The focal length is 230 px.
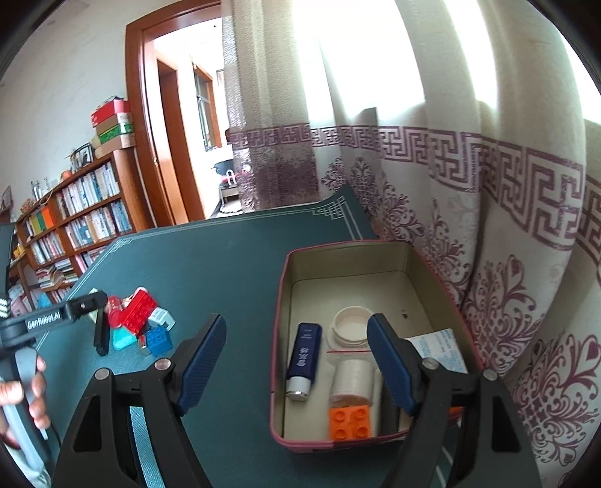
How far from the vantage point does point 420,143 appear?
234mm

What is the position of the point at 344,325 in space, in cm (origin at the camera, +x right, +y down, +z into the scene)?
(5.4, 7.6, 24.9)

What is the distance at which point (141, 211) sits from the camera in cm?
121.2

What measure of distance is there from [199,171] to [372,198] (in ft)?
8.28

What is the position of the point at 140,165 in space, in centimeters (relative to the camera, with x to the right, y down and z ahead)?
(-99.8, -58.8, 115.1)

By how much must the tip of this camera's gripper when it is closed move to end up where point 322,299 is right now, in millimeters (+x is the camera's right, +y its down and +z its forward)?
(35, 21, 182)

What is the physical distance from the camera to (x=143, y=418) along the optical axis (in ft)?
0.58

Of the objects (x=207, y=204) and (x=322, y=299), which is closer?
(x=322, y=299)

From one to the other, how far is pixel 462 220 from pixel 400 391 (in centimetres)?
16.2

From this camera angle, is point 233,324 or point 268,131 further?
point 268,131

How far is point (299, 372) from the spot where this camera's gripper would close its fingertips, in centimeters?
10.4

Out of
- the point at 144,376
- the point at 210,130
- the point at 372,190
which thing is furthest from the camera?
the point at 210,130

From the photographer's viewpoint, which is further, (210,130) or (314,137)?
(210,130)

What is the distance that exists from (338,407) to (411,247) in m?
0.23

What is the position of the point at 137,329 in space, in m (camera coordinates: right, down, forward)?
(-0.226, 0.102, 0.261)

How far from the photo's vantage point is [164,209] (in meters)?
1.33

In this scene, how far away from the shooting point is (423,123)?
21.4 centimetres

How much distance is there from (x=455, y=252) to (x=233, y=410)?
27.0 centimetres

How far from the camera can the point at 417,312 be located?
26.5 cm

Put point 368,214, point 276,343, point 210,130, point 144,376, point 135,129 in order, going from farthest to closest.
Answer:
1. point 210,130
2. point 135,129
3. point 368,214
4. point 276,343
5. point 144,376

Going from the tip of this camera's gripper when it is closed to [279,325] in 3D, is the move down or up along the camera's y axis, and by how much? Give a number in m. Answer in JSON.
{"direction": "down", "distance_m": 0.030}

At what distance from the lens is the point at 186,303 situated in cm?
34.1

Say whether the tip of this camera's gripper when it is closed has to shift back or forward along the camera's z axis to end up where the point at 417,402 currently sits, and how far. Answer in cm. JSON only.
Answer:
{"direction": "back", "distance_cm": 7.3}

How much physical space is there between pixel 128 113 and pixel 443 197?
1.63 metres

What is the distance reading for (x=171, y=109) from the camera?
1.84 m

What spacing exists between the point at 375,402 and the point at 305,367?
0.08 meters

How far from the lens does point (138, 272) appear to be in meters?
0.43
